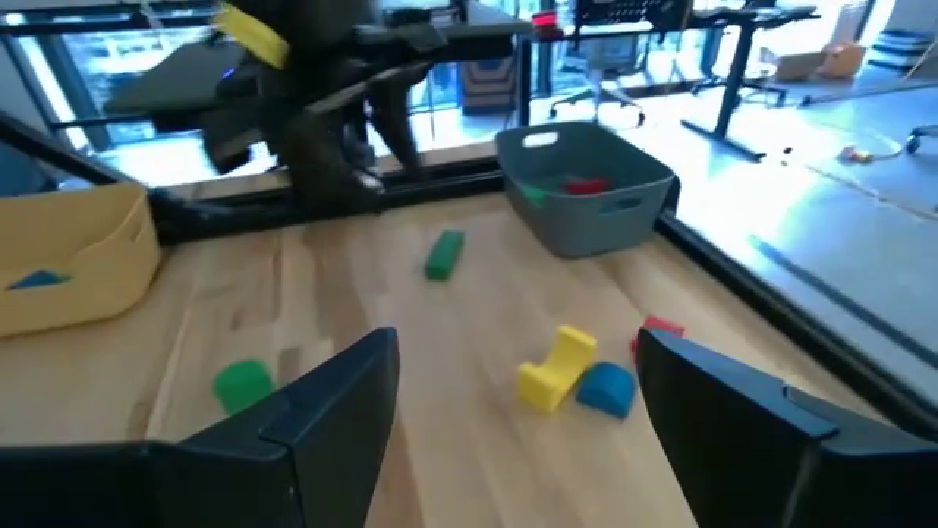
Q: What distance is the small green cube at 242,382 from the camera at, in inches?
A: 13.1
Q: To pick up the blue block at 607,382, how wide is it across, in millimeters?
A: 37
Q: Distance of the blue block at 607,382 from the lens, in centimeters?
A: 33.6
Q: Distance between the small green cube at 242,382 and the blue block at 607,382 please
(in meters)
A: 0.256
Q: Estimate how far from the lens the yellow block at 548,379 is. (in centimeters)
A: 32.8
